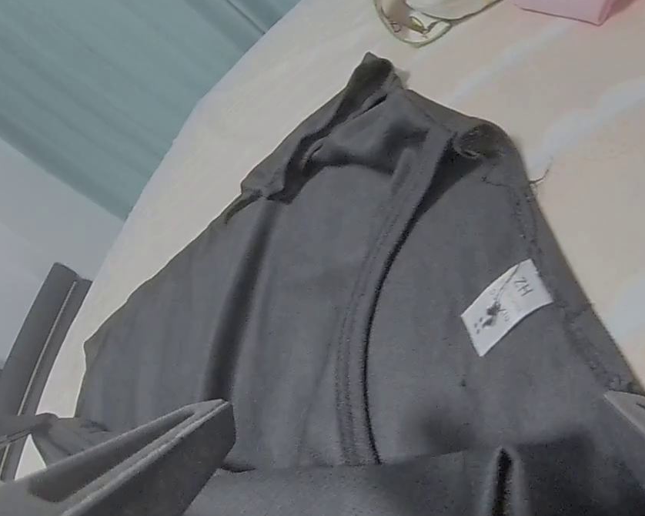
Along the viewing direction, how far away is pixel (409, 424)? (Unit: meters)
0.131 m.

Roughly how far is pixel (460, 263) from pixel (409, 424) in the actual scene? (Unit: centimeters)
6.2 cm.

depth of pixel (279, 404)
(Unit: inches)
7.4 in.

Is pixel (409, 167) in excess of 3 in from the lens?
Yes.

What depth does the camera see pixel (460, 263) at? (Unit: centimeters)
14.8 cm.

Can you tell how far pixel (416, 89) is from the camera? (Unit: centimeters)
24.0 cm.

